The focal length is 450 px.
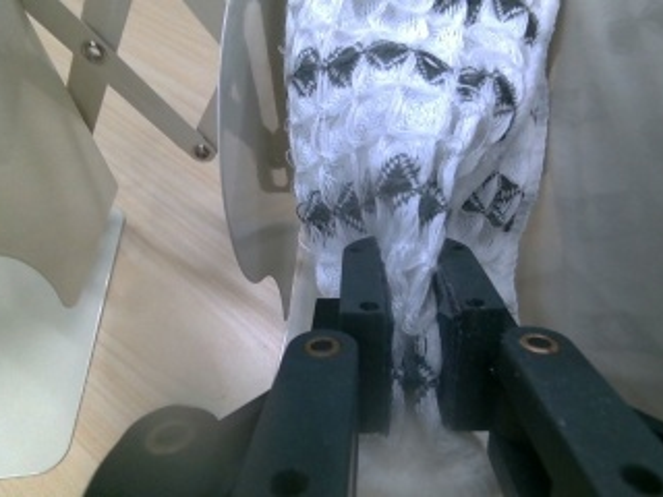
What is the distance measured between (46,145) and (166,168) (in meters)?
0.10

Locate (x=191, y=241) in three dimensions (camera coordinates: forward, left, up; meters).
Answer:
(0.251, 0.076, 0.004)

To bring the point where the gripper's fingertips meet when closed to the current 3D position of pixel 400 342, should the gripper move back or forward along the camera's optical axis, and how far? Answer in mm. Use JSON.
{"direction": "back", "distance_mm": 25}

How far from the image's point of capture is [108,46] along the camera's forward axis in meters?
0.18

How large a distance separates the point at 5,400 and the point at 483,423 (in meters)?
0.21

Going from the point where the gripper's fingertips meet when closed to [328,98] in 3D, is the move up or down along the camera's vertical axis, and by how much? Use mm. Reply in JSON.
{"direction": "up", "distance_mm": 42}

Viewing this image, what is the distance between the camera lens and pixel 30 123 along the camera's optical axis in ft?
0.56

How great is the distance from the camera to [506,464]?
69 mm

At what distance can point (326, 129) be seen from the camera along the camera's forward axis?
0.10 metres

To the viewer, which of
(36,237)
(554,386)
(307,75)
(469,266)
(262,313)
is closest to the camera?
(554,386)

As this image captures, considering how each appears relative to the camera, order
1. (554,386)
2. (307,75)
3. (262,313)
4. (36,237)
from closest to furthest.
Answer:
(554,386) < (307,75) < (36,237) < (262,313)

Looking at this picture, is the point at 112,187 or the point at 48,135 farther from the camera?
the point at 112,187

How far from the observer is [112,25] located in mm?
177

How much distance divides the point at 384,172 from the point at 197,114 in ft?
0.84

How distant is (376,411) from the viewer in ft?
0.26

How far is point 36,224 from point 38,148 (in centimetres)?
2.9

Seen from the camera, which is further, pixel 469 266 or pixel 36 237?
pixel 36 237

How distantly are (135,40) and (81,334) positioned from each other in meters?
0.26

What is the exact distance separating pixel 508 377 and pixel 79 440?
7.50 inches

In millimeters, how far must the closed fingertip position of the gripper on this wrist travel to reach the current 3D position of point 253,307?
130

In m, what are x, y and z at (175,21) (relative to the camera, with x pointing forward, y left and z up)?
(0.386, 0.131, 0.191)

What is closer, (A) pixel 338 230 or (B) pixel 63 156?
(A) pixel 338 230

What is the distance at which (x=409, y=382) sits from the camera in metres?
0.09

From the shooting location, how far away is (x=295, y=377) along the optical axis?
6.3 cm

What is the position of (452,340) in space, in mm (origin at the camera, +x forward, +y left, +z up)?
(78, -21, -16)

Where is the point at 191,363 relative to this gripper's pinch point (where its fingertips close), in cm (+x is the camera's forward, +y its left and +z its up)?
(9.9, 8.0, -4.6)

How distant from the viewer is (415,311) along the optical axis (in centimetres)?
8.6
